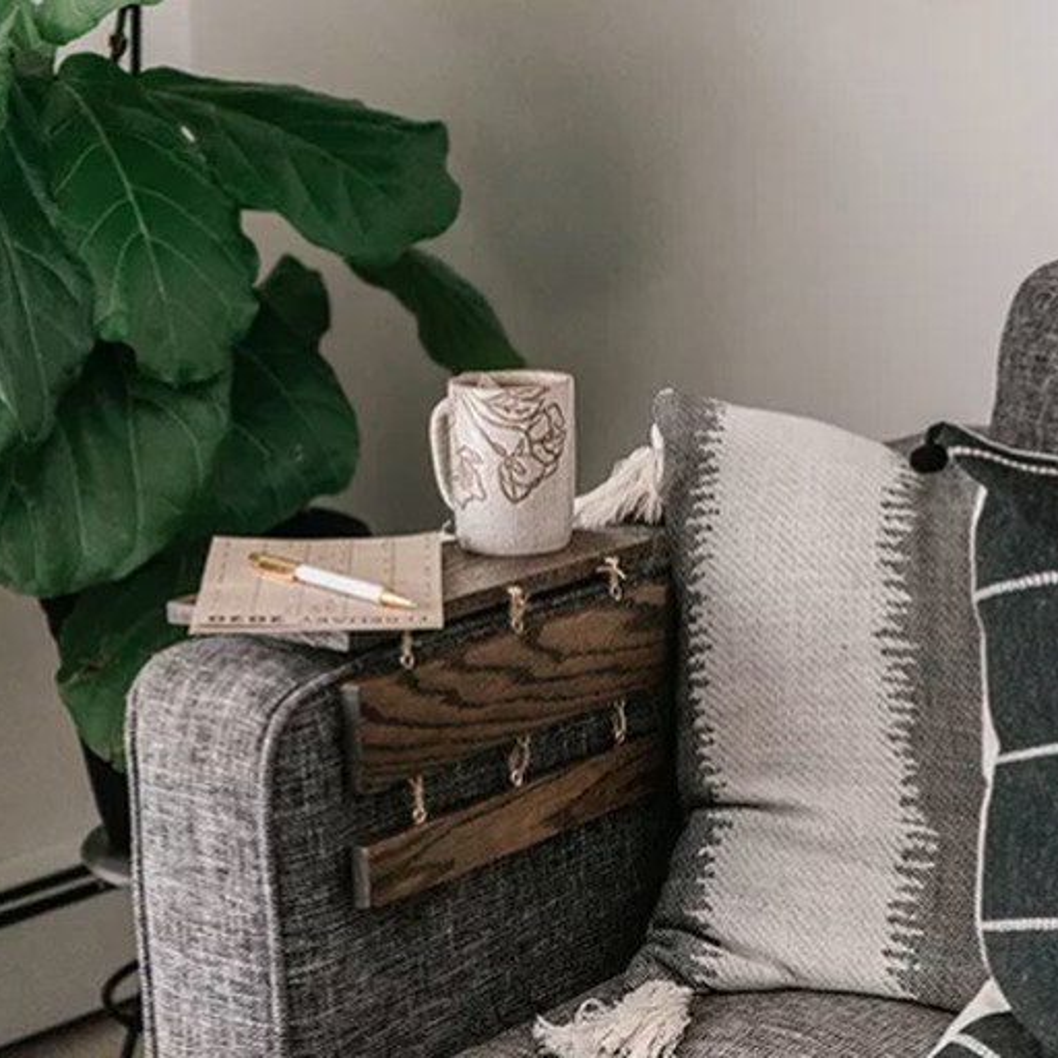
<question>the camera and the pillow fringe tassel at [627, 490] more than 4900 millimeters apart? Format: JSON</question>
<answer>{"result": false}</answer>
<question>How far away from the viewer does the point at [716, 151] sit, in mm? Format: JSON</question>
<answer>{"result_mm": 2779}</answer>
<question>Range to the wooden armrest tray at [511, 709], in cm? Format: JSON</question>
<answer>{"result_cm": 203.7}</answer>
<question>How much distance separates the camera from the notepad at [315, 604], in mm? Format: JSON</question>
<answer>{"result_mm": 1969}</answer>
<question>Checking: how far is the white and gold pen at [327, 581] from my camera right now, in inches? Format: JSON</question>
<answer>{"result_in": 78.7}</answer>
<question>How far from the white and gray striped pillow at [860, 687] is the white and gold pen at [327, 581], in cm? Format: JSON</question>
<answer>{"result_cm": 34.8}</answer>
